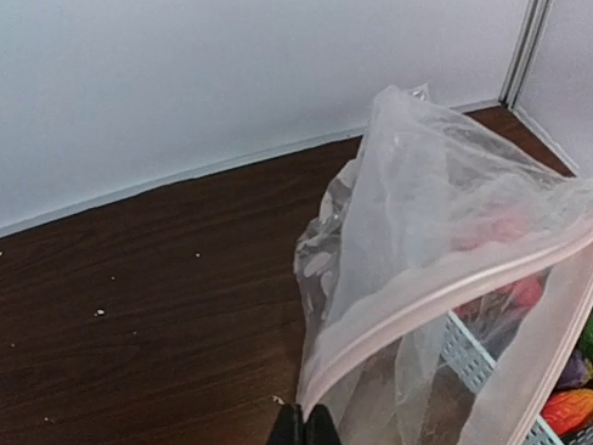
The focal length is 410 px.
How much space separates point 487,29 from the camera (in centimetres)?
59.4

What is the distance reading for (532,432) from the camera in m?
0.285

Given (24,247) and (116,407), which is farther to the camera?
(24,247)

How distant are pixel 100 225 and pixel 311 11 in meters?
0.403

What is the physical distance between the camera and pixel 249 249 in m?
0.494

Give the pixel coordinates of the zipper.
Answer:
(452,293)

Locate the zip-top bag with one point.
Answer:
(424, 209)

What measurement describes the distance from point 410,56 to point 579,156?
35.8 cm

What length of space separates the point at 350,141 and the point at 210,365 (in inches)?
15.52

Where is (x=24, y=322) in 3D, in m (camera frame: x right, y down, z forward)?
(-0.335, 0.126, 0.420)

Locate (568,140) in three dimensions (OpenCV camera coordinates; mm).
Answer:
(496, -146, 623)

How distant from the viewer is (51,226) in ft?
1.701

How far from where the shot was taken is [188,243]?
0.500 meters

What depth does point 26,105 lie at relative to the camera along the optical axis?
0.422m

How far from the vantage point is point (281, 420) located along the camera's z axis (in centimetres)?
8.4

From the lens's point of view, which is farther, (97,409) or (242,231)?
(242,231)

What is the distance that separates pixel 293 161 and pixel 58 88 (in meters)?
0.342

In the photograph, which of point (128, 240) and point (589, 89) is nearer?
point (128, 240)

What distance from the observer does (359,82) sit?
59.1 cm
